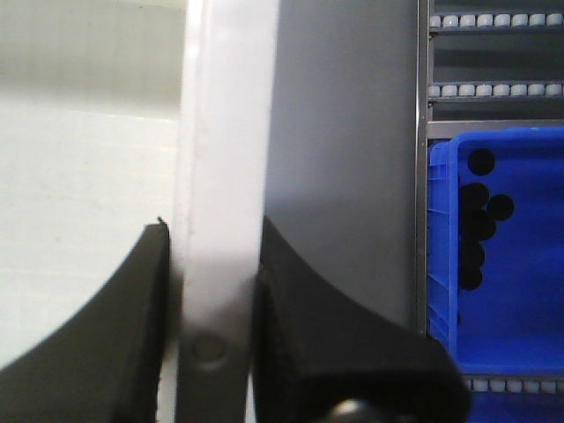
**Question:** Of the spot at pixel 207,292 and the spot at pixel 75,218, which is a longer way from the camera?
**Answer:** spot at pixel 75,218

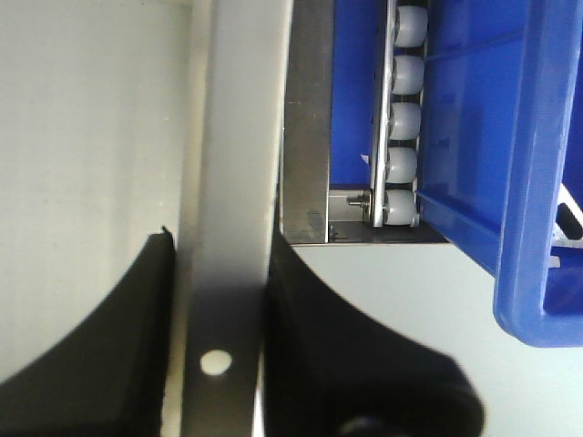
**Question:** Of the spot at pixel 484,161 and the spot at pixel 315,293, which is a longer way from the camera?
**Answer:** spot at pixel 484,161

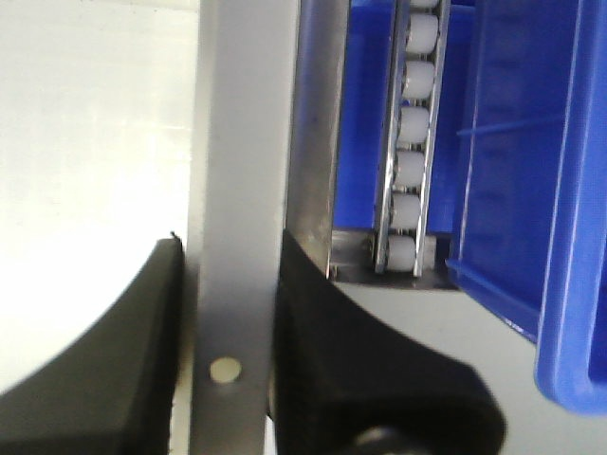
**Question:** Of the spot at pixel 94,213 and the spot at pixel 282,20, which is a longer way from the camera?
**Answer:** spot at pixel 94,213

